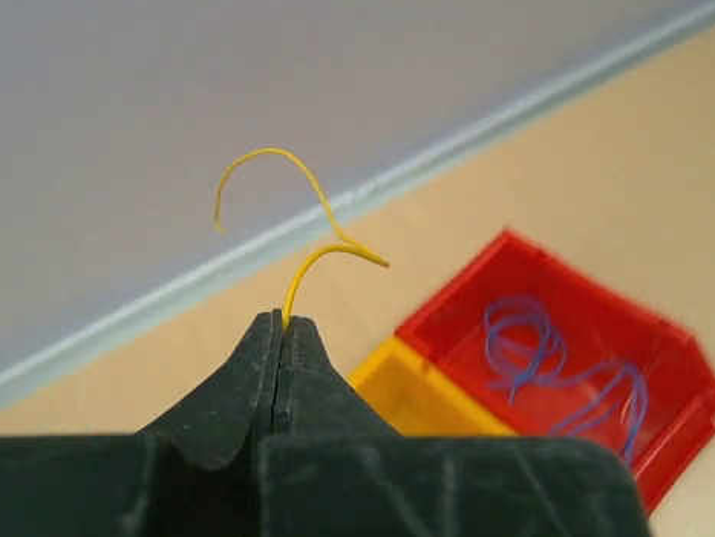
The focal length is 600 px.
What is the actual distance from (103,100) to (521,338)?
1.167ft

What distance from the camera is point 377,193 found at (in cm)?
60.2

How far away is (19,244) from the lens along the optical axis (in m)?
0.458

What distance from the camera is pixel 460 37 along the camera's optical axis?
53.6cm

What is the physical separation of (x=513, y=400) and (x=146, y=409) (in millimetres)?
297

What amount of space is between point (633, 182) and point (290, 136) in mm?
306

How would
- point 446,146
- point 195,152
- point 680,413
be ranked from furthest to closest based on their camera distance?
point 446,146
point 195,152
point 680,413

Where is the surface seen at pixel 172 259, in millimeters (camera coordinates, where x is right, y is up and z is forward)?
(-174, 9, 551)

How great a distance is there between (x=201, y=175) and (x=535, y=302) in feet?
0.943

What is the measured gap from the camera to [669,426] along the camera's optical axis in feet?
1.238

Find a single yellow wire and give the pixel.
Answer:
(348, 247)

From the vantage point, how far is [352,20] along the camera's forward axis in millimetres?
470

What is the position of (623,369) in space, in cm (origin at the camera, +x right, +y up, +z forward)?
(18.1, -6.9, 42.3)

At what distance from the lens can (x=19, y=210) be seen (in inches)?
17.25

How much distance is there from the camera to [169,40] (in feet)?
1.335

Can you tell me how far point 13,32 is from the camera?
35.3 cm

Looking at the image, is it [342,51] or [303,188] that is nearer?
[342,51]
